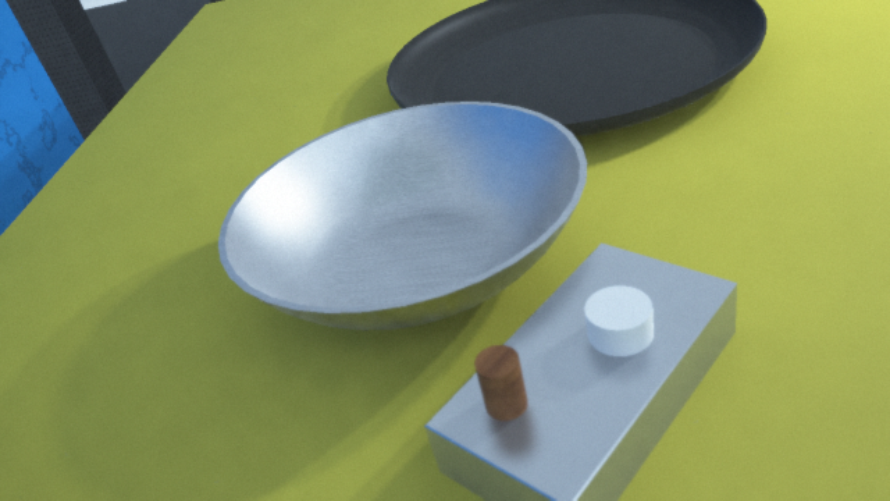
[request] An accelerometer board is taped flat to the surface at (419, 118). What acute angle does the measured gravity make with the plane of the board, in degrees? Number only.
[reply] 27
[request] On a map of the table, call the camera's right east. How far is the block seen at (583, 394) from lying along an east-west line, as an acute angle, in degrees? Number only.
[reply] 49
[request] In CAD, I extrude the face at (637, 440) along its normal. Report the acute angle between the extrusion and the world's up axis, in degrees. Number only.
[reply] 90
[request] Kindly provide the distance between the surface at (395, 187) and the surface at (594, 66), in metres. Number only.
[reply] 0.178
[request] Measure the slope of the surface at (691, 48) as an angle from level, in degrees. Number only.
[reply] 0
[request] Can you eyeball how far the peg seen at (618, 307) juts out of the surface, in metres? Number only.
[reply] 0.012
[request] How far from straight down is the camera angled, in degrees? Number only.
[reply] 55
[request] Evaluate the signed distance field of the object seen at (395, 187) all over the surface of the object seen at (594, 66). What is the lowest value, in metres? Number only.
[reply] 0.018
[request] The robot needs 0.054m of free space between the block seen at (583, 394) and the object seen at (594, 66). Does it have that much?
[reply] yes
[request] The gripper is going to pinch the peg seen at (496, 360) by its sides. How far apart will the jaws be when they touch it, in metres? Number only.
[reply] 0.014
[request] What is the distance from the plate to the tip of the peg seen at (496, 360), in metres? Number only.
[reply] 0.019
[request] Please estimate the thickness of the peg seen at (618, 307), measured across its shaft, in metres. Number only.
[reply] 0.022
